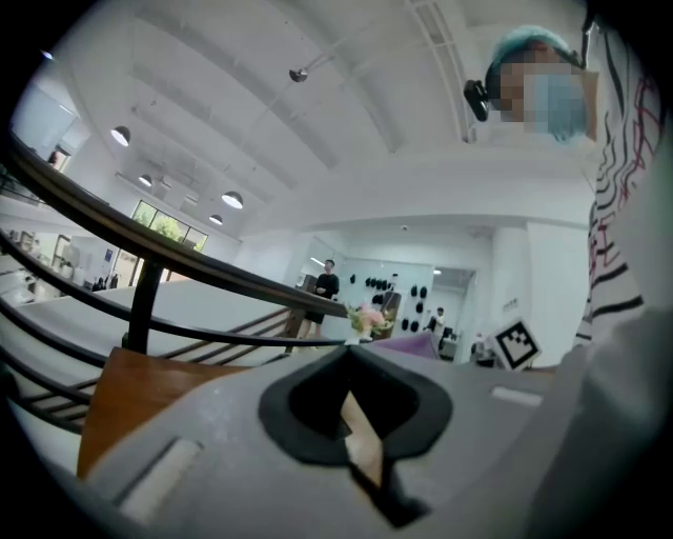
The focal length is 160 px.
For the log: distance between the point at (259, 263) and the point at (262, 222)? In metres, please.
Answer: The straight-line distance between the point at (259, 263) and the point at (262, 222) is 1.41 m.
For the log: distance between the point at (381, 282) and the point at (311, 261)? In metres, please.
Answer: The straight-line distance between the point at (381, 282) and the point at (311, 261) is 2.06 m.
For the log: distance between the point at (480, 243) and the point at (307, 197)? In metres, please.
Answer: The straight-line distance between the point at (480, 243) and the point at (307, 197) is 4.66 m.
camera to the point at (381, 282) distance pls
In metres, please.
Answer: The depth of the point at (381, 282) is 4.49 m.
Which one is farther, camera-wise: the point at (307, 197) or the point at (311, 261)?
Answer: Looking at the point at (307, 197) and the point at (311, 261), the one further back is the point at (311, 261).
Give me the range from the camera to the point at (480, 243). In metres, please.
Answer: Along the camera's viewing axis, the point at (480, 243) is 3.43 m out.
